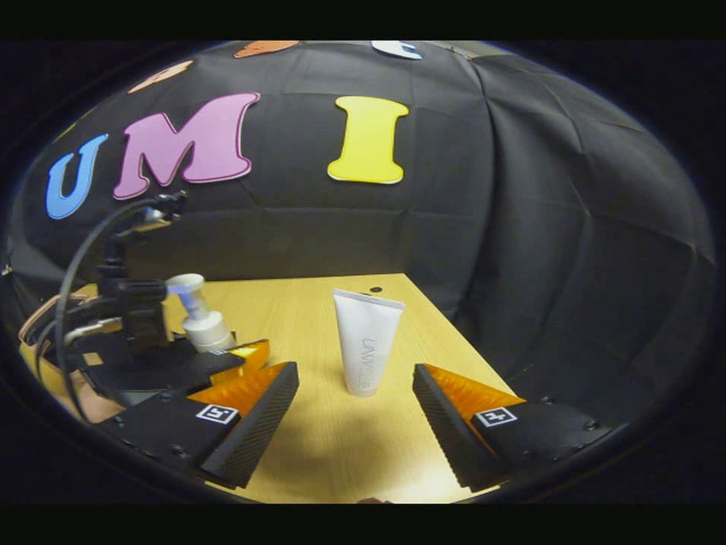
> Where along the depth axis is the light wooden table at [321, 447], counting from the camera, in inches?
5.6 in
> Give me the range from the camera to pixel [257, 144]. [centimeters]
34.6 cm
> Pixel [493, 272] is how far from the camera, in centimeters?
58.8 cm
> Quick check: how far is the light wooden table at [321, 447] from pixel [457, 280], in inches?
24.8 in
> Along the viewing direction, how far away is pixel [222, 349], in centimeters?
17.8 cm
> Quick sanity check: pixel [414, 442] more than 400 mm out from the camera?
no
